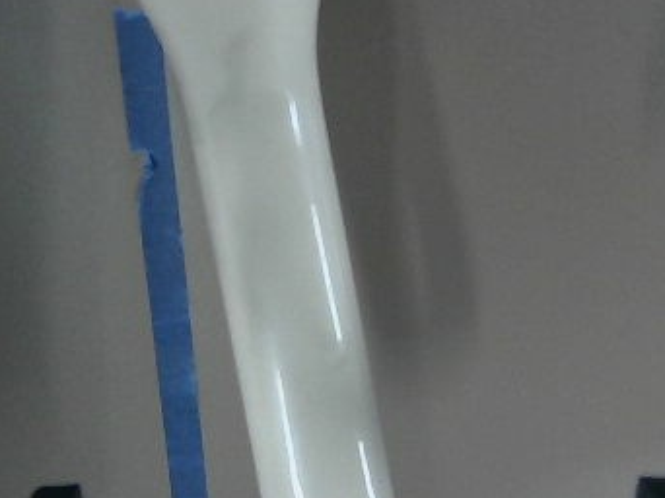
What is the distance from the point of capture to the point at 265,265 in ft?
0.52

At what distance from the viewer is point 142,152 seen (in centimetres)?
20.9

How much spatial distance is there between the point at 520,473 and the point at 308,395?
0.14 metres

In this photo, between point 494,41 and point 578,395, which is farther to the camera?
point 578,395

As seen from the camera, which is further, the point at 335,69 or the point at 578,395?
the point at 578,395

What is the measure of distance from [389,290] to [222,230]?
0.09 metres

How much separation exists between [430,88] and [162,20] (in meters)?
0.09

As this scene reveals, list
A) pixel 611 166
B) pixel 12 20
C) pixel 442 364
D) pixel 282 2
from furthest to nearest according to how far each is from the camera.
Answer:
pixel 442 364, pixel 611 166, pixel 12 20, pixel 282 2

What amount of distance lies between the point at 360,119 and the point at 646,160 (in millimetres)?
76

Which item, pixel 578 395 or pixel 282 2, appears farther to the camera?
pixel 578 395

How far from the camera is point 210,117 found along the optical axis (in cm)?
14.6

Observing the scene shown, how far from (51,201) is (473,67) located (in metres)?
0.10

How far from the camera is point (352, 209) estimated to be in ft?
0.74

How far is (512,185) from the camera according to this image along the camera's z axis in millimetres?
230

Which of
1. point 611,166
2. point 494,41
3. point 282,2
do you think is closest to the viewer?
point 282,2

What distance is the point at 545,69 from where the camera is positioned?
21.5 centimetres

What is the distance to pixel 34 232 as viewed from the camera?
0.705ft

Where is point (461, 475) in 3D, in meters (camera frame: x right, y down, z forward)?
(0.038, 0.067, 0.277)

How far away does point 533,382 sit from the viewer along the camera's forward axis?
0.26 metres

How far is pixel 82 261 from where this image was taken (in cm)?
22.1

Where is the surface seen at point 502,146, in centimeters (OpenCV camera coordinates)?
(4.2, -2.5, 22.4)

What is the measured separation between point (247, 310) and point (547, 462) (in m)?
0.15

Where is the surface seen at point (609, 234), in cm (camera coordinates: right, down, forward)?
(7.3, -0.4, 24.2)
